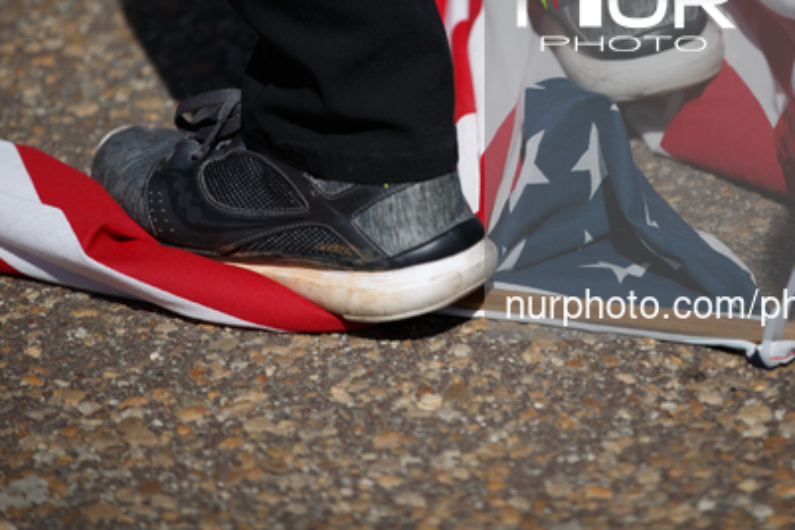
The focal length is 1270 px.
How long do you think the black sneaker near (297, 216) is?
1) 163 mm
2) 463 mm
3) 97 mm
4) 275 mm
4
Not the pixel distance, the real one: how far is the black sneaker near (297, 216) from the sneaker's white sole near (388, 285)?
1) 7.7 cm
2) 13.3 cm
1
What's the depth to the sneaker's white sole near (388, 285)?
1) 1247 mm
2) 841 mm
2
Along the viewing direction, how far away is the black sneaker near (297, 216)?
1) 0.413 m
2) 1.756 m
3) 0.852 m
3
